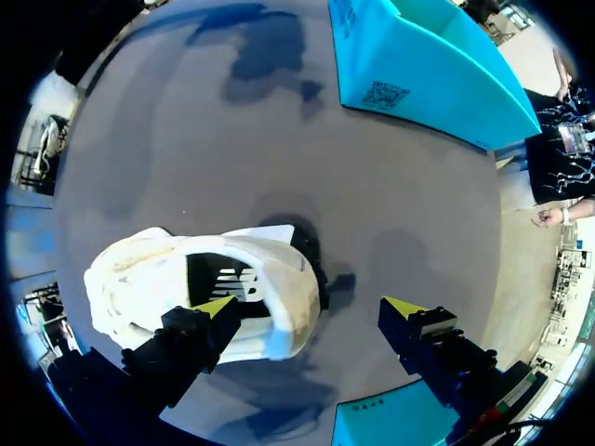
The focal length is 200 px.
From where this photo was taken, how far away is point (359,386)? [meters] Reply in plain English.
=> Looking through the camera, point (359,386) is about 0.206 meters away.
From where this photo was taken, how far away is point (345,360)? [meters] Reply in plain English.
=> Looking through the camera, point (345,360) is about 0.203 meters away.
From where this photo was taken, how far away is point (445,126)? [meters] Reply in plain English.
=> Looking through the camera, point (445,126) is about 0.202 meters away.
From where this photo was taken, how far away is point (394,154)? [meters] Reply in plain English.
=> Looking through the camera, point (394,154) is about 0.209 meters away.
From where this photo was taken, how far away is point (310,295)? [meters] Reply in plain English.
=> Looking through the camera, point (310,295) is about 0.101 meters away.
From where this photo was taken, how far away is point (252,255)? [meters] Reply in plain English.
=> Looking through the camera, point (252,255) is about 0.103 meters away.
